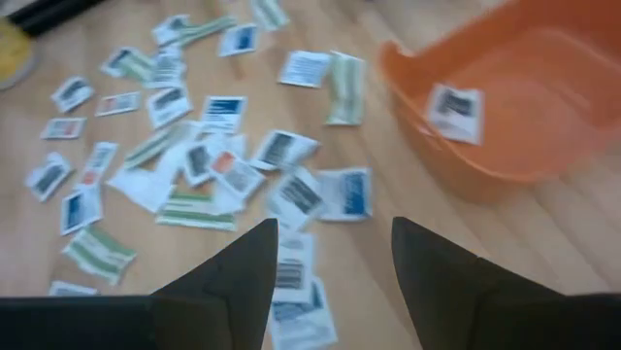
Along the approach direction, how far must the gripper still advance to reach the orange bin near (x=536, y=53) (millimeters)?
211mm
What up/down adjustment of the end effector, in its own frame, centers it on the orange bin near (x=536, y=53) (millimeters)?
61mm up
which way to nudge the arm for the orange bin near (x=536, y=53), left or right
right
